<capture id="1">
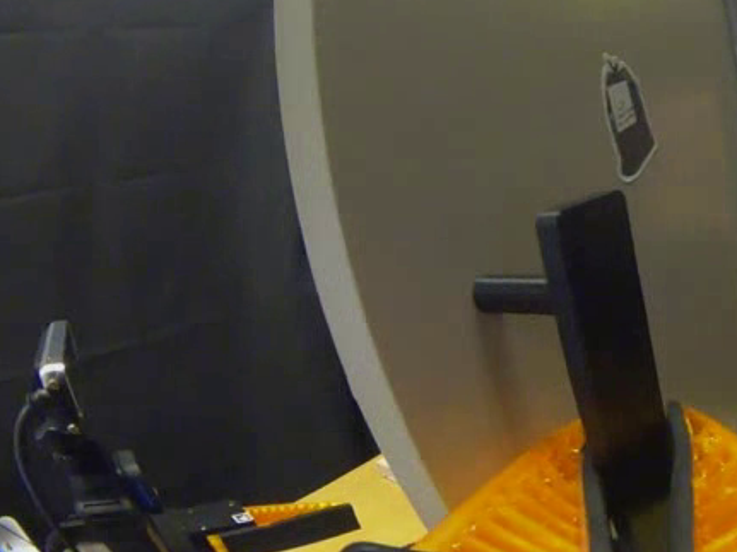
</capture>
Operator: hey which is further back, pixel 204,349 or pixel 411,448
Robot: pixel 204,349
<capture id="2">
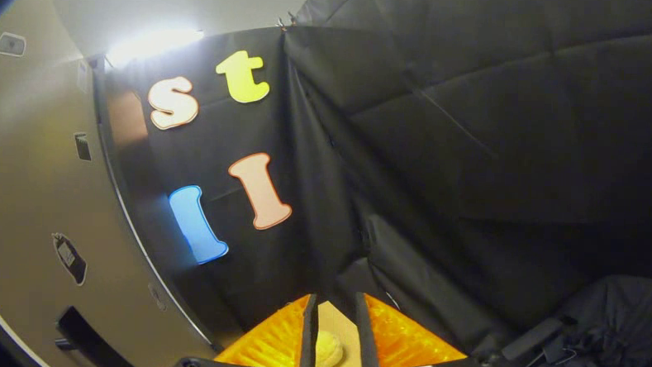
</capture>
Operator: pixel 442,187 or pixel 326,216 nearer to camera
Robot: pixel 442,187
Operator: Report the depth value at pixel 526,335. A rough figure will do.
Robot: 53 centimeters
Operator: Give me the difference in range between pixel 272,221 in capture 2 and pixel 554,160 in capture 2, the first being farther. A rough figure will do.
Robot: 67 centimeters
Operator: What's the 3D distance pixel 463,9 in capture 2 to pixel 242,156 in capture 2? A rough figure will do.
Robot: 89 centimeters
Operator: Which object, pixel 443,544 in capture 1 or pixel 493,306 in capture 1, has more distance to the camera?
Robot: pixel 493,306 in capture 1
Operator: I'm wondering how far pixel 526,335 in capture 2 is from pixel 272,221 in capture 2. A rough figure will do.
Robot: 107 centimeters
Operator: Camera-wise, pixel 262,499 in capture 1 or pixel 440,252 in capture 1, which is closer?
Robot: pixel 440,252 in capture 1
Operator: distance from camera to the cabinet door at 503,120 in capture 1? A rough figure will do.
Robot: 14 centimeters
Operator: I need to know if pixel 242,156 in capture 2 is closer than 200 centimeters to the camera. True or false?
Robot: true
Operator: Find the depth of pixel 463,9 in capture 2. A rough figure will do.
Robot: 35 centimeters
